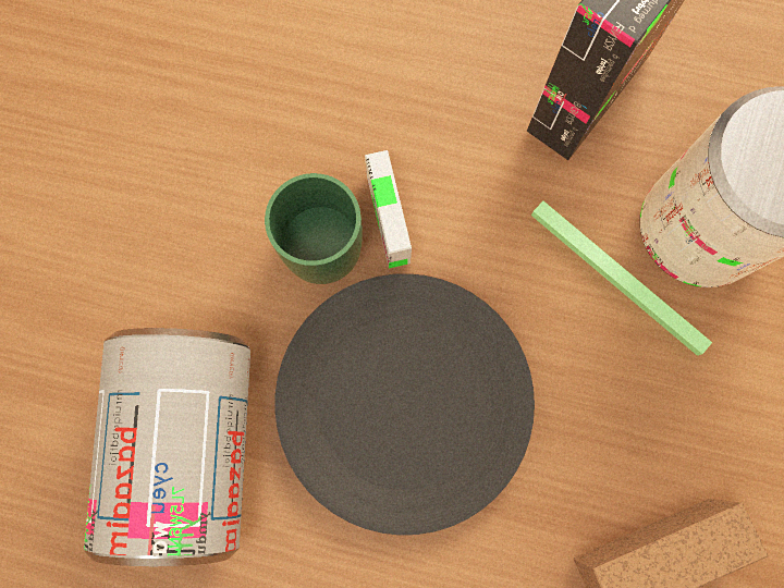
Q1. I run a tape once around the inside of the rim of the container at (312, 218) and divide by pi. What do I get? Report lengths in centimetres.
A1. 4.5 cm

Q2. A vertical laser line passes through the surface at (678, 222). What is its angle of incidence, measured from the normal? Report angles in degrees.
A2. 90 deg

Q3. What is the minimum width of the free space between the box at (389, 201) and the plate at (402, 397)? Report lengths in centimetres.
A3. 0.6 cm

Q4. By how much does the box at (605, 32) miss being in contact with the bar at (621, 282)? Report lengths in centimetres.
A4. 3.3 cm

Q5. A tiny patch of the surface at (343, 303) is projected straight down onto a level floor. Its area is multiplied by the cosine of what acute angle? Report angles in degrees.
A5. 22 deg

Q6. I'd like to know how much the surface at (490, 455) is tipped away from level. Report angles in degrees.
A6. 21 deg

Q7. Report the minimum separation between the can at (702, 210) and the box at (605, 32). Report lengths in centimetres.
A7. 4.9 cm

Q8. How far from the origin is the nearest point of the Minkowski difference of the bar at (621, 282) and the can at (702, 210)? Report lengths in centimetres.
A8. 1.5 cm

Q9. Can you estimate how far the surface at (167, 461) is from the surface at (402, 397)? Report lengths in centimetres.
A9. 13.5 cm

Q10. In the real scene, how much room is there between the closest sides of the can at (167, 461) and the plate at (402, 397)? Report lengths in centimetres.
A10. 1.7 cm

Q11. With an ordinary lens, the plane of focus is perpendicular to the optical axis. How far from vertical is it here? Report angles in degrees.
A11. 78 deg

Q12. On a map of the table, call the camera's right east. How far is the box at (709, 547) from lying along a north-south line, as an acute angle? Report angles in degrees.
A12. 68 deg

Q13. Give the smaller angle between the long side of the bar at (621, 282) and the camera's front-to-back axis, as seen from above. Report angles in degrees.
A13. 48 deg

